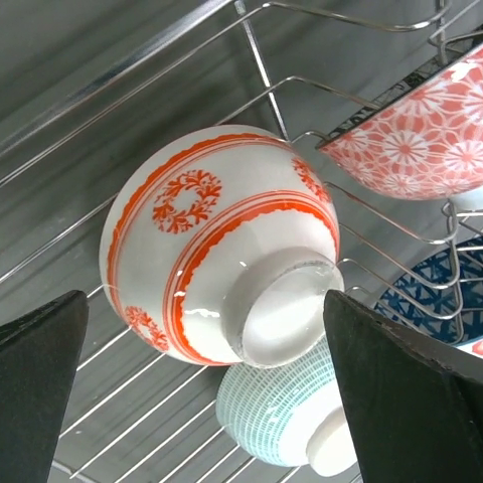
From the camera's view, the dish rack near column 148, row 55 is located, with respect to the hand, on the left.
The way the coral-patterned bowl near column 457, row 140 must go, vertically in the frame, to land at the dish rack near column 148, row 55 is up.
The dish rack near column 148, row 55, as compared with the coral-patterned bowl near column 457, row 140, is found further to the left in the image.
